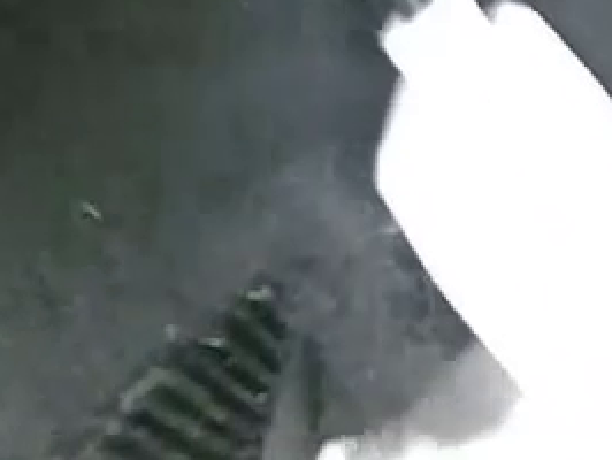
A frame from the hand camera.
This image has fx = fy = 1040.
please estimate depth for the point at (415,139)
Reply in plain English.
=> The depth is 4.8 inches.
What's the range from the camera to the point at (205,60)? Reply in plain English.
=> Close to 5.0 inches.
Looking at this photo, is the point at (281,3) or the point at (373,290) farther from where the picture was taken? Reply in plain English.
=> the point at (373,290)
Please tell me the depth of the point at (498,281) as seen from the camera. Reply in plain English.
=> Depth: 4.8 inches.
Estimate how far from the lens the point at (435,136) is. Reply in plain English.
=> It's 4.7 inches away.
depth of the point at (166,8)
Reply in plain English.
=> Estimated at 4.9 inches.
